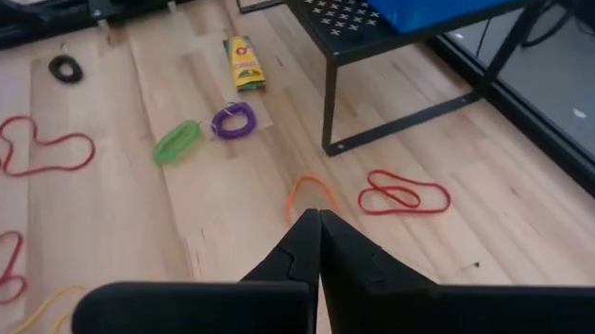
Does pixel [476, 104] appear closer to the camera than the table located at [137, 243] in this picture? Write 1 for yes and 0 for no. 0
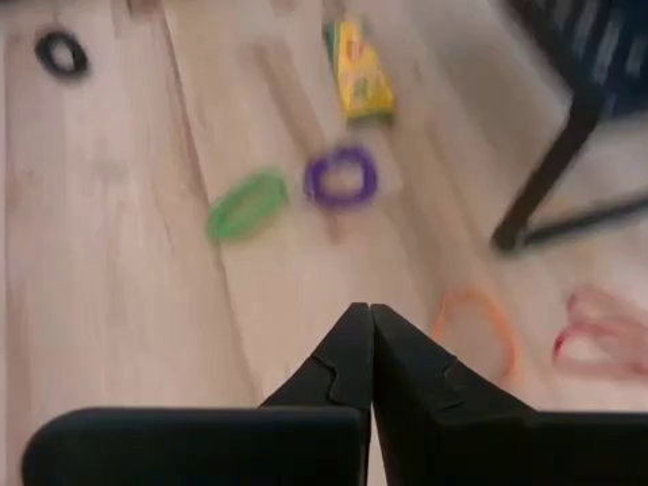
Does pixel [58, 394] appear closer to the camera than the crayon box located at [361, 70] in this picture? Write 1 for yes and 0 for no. 1
